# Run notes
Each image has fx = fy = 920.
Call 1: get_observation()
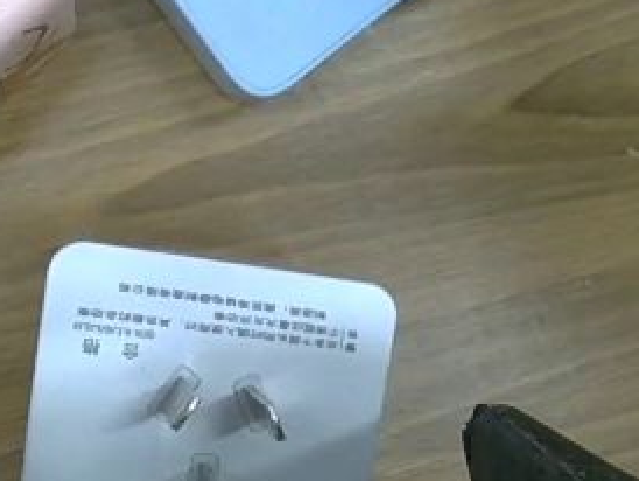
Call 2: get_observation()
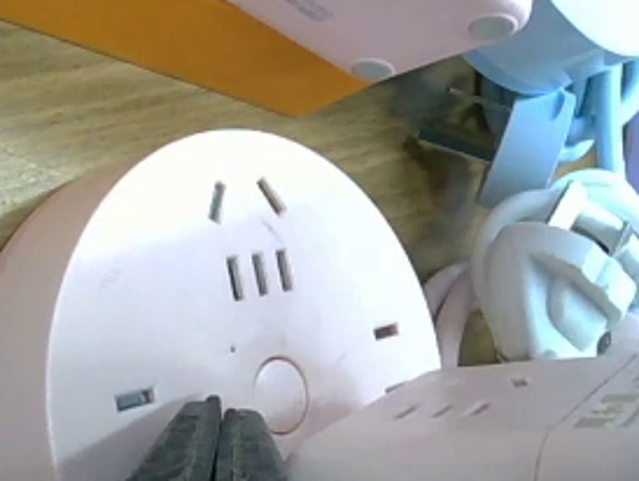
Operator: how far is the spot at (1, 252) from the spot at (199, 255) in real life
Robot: 3.5cm
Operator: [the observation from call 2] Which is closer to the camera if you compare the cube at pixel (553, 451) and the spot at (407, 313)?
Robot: The cube at pixel (553, 451)
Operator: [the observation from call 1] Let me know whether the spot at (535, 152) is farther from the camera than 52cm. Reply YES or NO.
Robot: NO
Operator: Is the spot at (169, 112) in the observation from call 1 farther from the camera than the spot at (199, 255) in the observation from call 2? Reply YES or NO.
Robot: YES
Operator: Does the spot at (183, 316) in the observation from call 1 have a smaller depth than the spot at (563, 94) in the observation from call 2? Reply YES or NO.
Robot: YES
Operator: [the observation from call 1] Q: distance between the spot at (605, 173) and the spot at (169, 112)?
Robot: 10.7cm
